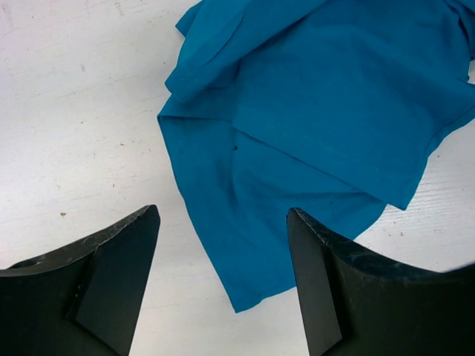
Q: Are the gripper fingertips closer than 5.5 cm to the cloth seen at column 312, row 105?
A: Nope.
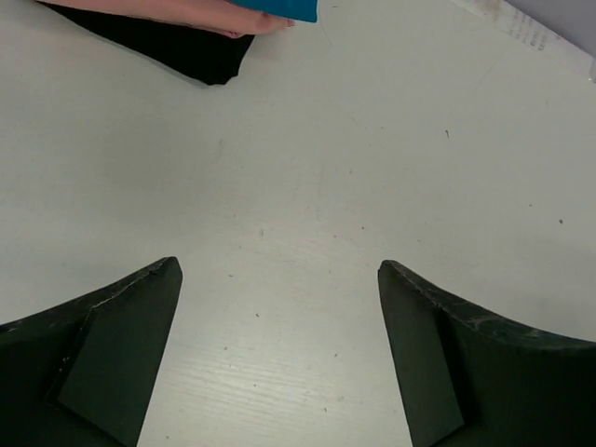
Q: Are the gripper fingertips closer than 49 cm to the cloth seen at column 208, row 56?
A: Yep.
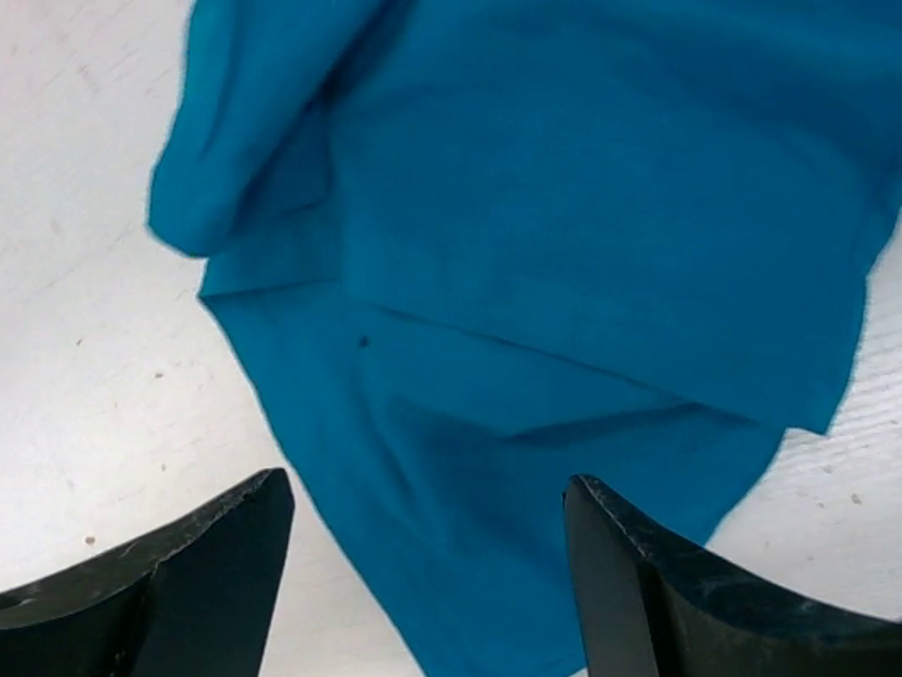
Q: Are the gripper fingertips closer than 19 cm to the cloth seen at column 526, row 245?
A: Yep.
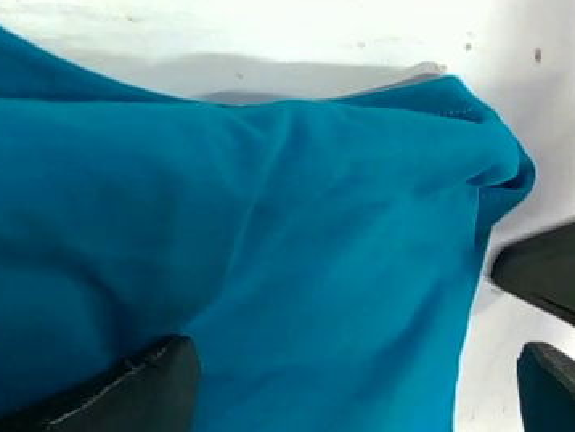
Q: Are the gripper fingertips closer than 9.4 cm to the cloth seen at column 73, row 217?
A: Yep.
